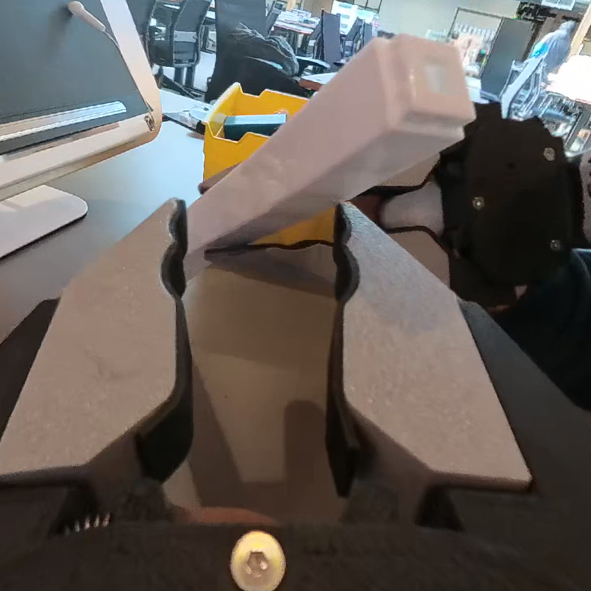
**Question:** Does the camera see the spot at pixel (100, 345) at a greater distance than the spot at pixel (505, 224)?
**Answer:** no

**Question:** depth from camera for the spot at pixel (90, 524)
No need to be exact. Use a full sentence.
**Answer:** From where the picture was taken, the spot at pixel (90, 524) is about 7 centimetres away.

**Question:** nearer the camera? the spot at pixel (241, 65) or the spot at pixel (295, 488)
Use a full sentence.
**Answer:** Between the spot at pixel (241, 65) and the spot at pixel (295, 488), the lens is nearest to the spot at pixel (295, 488).

**Question:** 15 centimetres: is the spot at pixel (75, 313) farther than that from the camera?
**Answer:** no

**Question:** What's the spatial distance between the spot at pixel (505, 224) and the spot at pixel (90, 524)? No need to be exact. Use a full sentence.
**Answer:** The spot at pixel (505, 224) and the spot at pixel (90, 524) are 19 centimetres apart.

